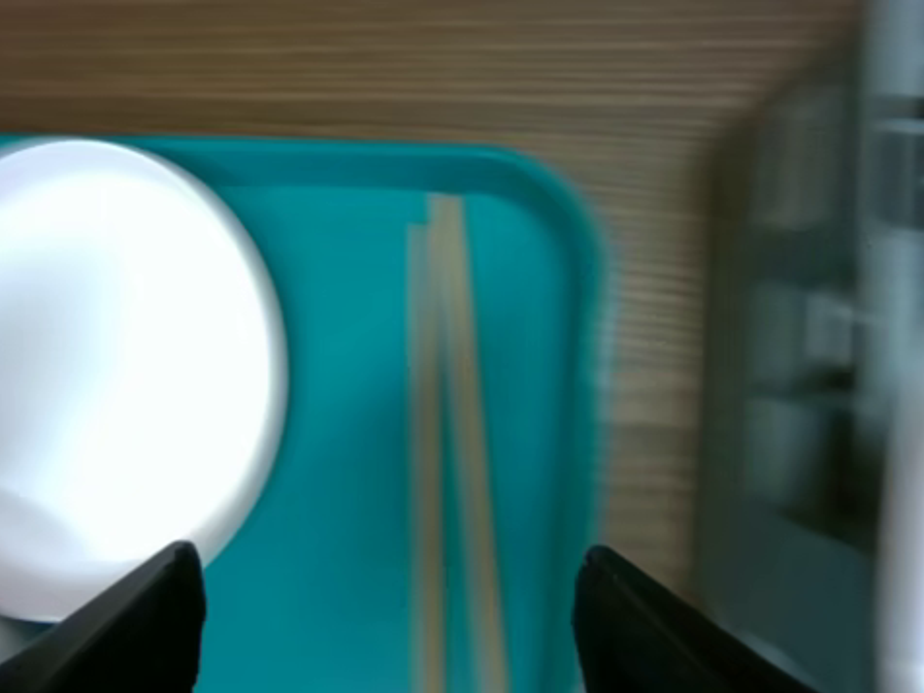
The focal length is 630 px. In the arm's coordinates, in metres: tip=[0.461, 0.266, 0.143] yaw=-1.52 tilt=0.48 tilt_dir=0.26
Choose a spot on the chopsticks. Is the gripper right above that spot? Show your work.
Chopsticks: pixel (466, 428)
Where the gripper would land: (429, 455)
Offset right in the image ~ 0.014 m
Offset up in the image ~ 0.011 m
Image right, in the arm's axes = (cos(yaw), sin(yaw)) = (cos(-1.52), sin(-1.52)) = (0.051, -0.999)
Image up, in the arm's axes = (-sin(yaw), cos(yaw)) = (0.999, 0.051)
Move = offset right * image right + offset up * image up = 0.014 * (0.051, -0.999) + 0.011 * (0.999, 0.051) = (0.012, -0.013) m
Target = tip + move = (0.461, 0.266) + (0.012, -0.013) = (0.473, 0.253) m
Length of the move = sqrt(0.012**2 + (-0.013)**2) = 0.018 m
Lined up (within 0.02 m)? 0.018 < 0.02, so yes
